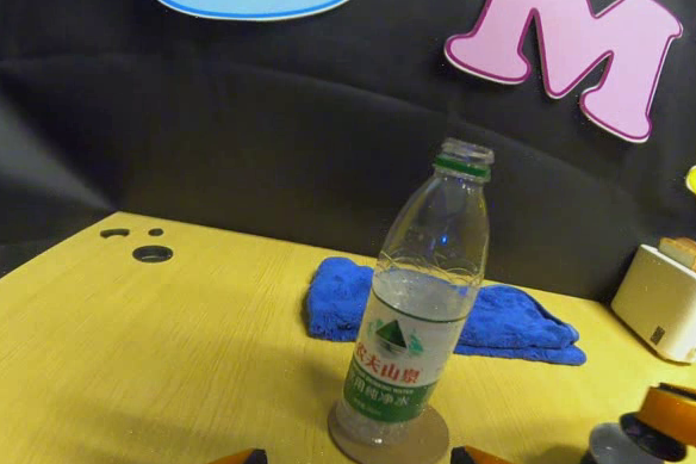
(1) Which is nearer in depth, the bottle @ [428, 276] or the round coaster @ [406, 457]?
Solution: the bottle
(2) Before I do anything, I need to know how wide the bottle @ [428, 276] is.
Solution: 6.0cm
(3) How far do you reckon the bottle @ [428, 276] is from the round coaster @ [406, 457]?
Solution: 17.5cm
